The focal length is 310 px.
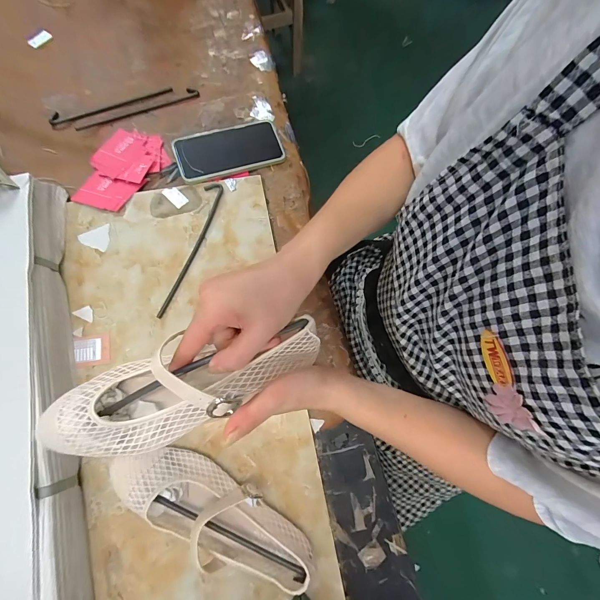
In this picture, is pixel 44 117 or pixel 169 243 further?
pixel 44 117

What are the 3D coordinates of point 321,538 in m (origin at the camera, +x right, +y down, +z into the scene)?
(0.025, 0.278, 0.358)

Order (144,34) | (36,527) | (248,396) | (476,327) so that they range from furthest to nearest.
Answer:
(144,34)
(36,527)
(248,396)
(476,327)

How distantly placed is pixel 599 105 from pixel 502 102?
0.221 feet

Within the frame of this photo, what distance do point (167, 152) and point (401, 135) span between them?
36.4 cm

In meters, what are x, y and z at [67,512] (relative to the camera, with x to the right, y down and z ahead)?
(-0.252, 0.231, 0.334)

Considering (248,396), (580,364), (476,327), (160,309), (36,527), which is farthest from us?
(160,309)

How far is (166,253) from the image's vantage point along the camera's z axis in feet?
1.455

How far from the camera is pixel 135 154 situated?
483 millimetres

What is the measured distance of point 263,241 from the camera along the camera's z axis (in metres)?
0.456

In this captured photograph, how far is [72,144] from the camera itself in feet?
1.623

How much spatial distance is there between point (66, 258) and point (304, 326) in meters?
0.377

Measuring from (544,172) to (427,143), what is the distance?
0.151 m

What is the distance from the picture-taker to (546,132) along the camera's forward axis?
17.7 cm

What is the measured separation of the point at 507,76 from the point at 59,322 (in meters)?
0.524

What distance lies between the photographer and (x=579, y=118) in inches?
6.63

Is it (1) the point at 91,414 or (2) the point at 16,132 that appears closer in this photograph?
(1) the point at 91,414

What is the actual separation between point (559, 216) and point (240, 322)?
21.7cm

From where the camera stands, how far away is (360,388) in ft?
0.973

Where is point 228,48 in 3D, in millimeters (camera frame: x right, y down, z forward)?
(-134, -472, 576)

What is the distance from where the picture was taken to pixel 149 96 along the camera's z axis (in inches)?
21.06

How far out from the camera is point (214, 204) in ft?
1.503

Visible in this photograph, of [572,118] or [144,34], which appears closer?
[572,118]
